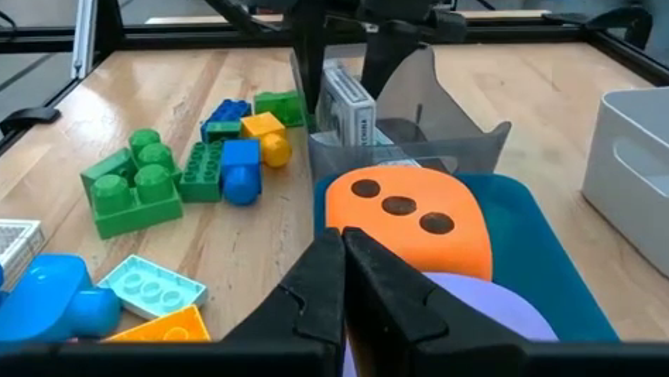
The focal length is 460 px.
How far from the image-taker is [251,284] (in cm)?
29.9

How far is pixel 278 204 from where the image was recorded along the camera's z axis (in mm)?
370

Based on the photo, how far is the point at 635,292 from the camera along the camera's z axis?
30.5 cm

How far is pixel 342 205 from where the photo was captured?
23.7 cm

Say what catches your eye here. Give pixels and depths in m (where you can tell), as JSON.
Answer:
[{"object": "purple die", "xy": [501, 301]}, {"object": "orange die", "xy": [405, 213], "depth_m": 0.236}]

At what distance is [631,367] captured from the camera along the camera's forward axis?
36 mm

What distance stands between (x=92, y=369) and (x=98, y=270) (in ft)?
1.02

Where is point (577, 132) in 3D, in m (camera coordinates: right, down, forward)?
(0.242, -0.057, 0.475)

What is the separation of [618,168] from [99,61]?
0.65 metres

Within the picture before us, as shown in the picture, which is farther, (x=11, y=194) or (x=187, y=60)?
(x=187, y=60)

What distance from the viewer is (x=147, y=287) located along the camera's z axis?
276 millimetres

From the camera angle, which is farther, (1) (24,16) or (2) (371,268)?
(1) (24,16)

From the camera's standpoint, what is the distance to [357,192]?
9.79 inches

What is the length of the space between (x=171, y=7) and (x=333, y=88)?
10.973 feet

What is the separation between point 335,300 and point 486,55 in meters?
0.66

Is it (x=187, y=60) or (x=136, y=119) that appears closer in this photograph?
(x=136, y=119)

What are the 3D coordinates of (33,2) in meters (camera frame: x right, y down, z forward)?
(-2.443, -1.508, 3.400)

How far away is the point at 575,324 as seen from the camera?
205mm
